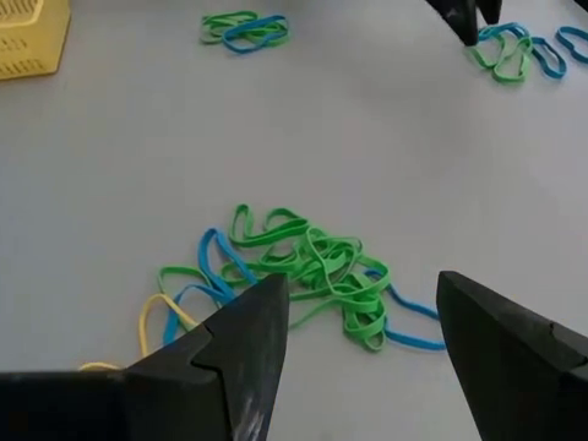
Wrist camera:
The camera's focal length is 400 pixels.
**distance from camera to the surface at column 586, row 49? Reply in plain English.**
Seen from the camera, the surface at column 586, row 49 lies at a depth of 40.2 centimetres.

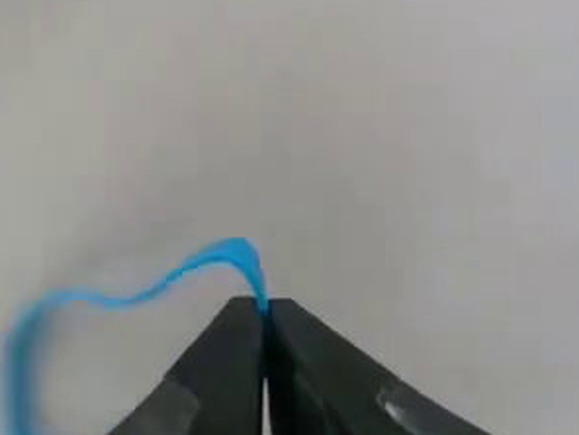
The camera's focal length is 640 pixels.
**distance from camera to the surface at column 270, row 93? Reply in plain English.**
Seen from the camera, the surface at column 270, row 93 lies at a depth of 12.0 centimetres.

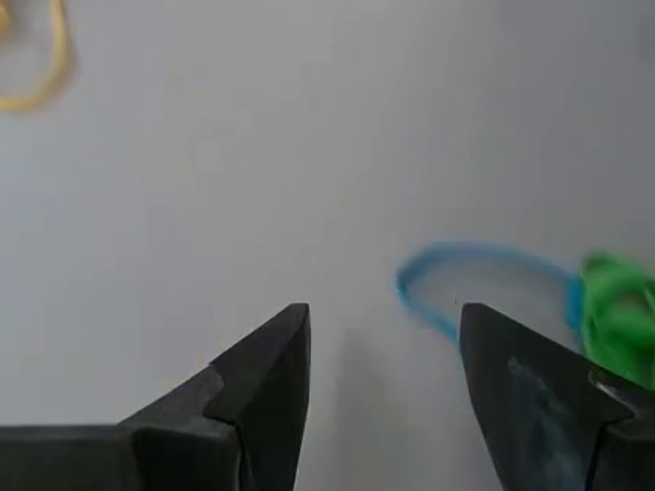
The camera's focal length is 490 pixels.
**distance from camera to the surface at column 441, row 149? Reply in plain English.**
Seen from the camera, the surface at column 441, row 149 lies at a depth of 15.8 centimetres.

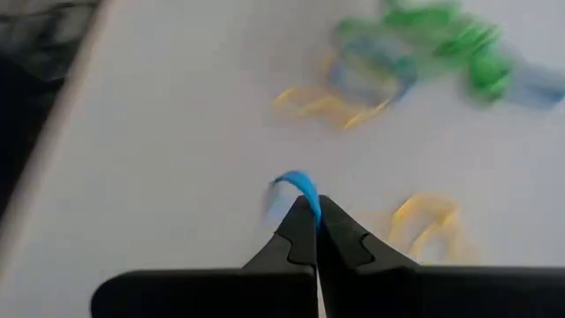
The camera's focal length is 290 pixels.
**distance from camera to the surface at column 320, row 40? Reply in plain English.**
Seen from the camera, the surface at column 320, row 40 lies at a depth of 27.2 centimetres.

